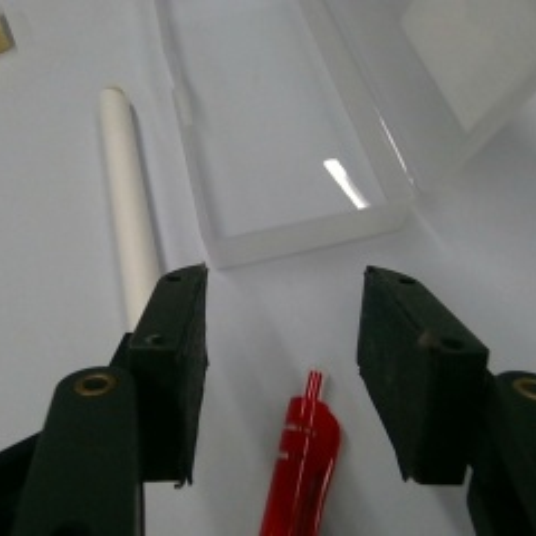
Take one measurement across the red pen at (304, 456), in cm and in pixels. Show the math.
Actual size ≈ 1.6 cm
Edge pixels: (279, 451), (336, 464)
Apparent size = √((336 − 279)² + (464 − 451)²) = 58 px
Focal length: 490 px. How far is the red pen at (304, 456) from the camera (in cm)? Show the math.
Depth = focal length × actual size / apparent size = 490 × 1.6 / 58 = 13.5 cm
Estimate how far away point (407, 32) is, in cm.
16.8
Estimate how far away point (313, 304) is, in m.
0.16
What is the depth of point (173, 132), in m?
0.20
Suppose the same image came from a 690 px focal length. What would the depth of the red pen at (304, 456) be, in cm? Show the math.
Depth = focal length × actual size / apparent size = 690 × 1.6 / 58 = 19.0 cm
